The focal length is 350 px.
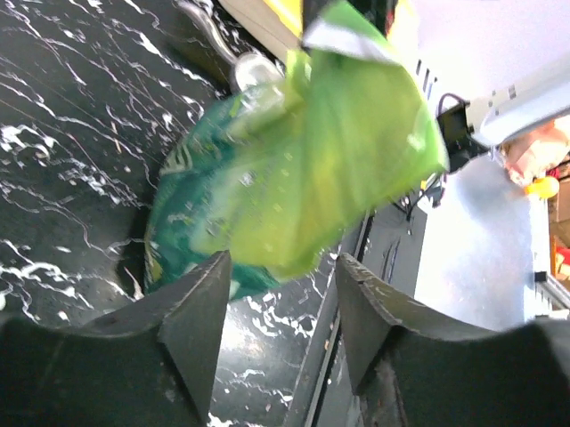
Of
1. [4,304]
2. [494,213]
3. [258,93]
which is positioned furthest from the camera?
[494,213]

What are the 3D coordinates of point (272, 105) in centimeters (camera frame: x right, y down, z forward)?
(-1.0, -7.9, 24.6)

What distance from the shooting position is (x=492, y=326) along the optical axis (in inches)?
26.16

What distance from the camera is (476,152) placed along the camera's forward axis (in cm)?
52.9

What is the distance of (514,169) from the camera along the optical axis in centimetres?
88.5

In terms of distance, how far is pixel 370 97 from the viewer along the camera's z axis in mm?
145

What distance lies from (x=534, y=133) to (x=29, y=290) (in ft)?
3.258

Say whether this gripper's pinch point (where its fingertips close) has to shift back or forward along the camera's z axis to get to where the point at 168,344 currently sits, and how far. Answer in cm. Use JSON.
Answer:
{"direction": "back", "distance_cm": 8.0}

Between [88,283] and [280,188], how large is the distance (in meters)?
0.225

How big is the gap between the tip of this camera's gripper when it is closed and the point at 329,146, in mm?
56

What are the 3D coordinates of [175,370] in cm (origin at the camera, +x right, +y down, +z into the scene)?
(-2.4, 3.3, 7.5)

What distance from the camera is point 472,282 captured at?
2.180 ft

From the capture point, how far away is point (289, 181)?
0.213 meters

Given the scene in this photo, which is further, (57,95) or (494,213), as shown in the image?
(494,213)

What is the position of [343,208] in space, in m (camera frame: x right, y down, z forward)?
(0.023, -0.003, 0.143)

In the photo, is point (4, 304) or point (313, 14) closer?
point (313, 14)

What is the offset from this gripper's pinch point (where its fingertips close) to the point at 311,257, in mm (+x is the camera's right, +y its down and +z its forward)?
(15, 2, 30)

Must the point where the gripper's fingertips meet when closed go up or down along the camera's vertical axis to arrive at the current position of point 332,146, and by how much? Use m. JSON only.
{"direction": "up", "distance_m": 0.051}

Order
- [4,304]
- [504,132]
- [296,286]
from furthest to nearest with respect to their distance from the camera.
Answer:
[504,132]
[296,286]
[4,304]

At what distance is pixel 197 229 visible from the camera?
24.7 cm

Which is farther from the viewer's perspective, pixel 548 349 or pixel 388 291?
pixel 388 291

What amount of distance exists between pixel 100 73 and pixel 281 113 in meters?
0.266

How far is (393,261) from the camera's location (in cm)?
55.7

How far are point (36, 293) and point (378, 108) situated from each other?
320 millimetres

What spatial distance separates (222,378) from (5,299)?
0.691 ft

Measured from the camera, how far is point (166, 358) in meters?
0.069

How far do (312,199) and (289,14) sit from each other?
378 millimetres
